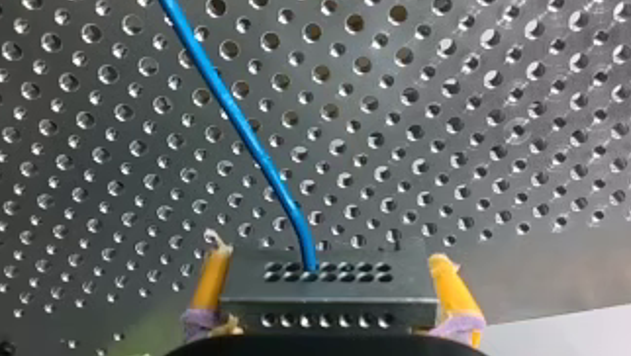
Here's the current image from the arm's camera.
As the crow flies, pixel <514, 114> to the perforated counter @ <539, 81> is 0.8 inches.
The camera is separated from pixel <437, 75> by 11.2 inches.
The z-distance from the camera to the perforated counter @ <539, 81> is 11.2 inches.
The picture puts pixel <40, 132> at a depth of 11.9 inches.
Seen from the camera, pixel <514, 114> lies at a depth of 11.6 inches.
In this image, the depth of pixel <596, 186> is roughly 12.4 inches.
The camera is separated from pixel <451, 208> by 12.6 inches.
